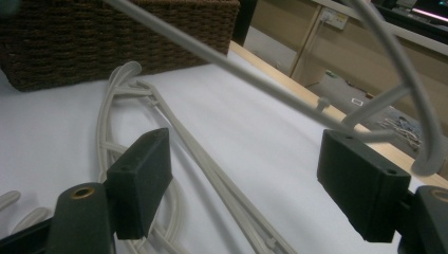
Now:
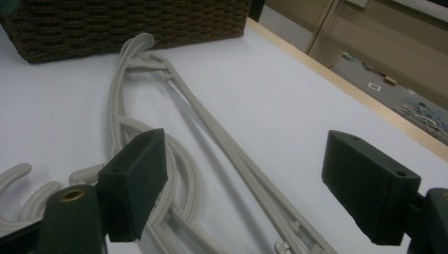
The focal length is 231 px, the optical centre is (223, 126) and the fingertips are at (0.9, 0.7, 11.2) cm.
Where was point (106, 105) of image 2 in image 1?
[93, 131]
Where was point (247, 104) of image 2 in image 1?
[229, 126]
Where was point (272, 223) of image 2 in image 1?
[248, 241]
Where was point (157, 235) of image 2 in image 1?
out of view
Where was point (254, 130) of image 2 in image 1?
[235, 152]
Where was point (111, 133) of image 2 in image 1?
[98, 159]
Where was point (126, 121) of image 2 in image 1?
[113, 147]
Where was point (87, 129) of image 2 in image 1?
[75, 155]
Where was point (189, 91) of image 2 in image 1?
[174, 117]
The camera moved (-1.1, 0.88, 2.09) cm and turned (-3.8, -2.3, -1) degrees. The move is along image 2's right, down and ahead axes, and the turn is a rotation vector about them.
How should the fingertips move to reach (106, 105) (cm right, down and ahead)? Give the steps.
Same point in image 1: (93, 131)
Lens distortion: small
Corrected for the turn = (93, 131) rotated by (3.8, 2.3, 1) degrees = (105, 114)
Shift in y = 114 − 105 = 9 px, too small to triangulate
Estimated depth ≈ 27.1 cm
Right of the camera ≈ -13.9 cm
Down from the camera ≈ -2.6 cm
From the fingertips = (right, down, depth) − fingertips = (-13.9, -2.6, 27.1) − (0.9, 0.7, 11.2) = (-14.8, -3.3, 15.9) cm
Between the fingers? no
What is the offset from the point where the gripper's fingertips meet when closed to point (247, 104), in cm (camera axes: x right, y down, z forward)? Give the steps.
Same point in image 1: (229, 126)
Lens distortion: small
Corrected for the turn = (229, 126) rotated by (3.8, 2.3, 1) degrees = (238, 111)
Shift in x = 238 − 247 = -9 px, too small to triangulate
Estimated depth ≈ 33.2 cm
Right of the camera = (x − centre x) × depth / focal length = (247 − 223) × 33.2 / 231 = 3.4 cm
Down from the camera = (y − centre y) × depth / focal length = (104 − 126) × 33.2 / 231 = -3.2 cm
From the fingertips = (right, down, depth) − fingertips = (3.4, -3.2, 33.2) − (0.9, 0.7, 11.2) = (2.5, -3.9, 22.0) cm
Between the fingers? no
